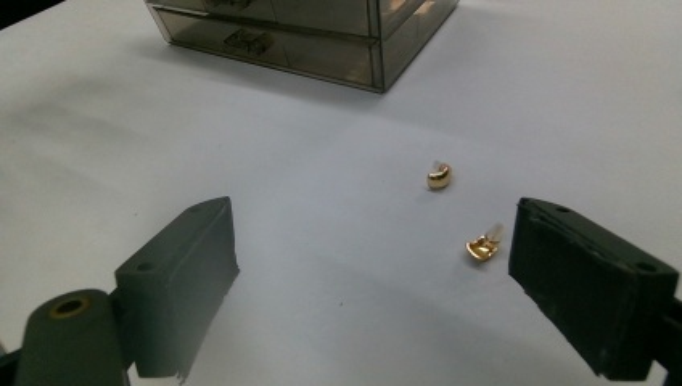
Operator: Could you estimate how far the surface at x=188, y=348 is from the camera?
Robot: About 7.0 centimeters.
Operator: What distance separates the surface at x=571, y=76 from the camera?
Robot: About 21.1 centimeters.
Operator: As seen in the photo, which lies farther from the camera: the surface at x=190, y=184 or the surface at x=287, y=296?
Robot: The surface at x=190, y=184.
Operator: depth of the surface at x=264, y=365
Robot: About 13.4 centimeters.
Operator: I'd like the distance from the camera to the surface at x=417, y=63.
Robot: About 24.3 centimeters.
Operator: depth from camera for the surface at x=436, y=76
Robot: About 23.2 centimeters.
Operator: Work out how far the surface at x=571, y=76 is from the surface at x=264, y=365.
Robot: About 23.1 centimeters.
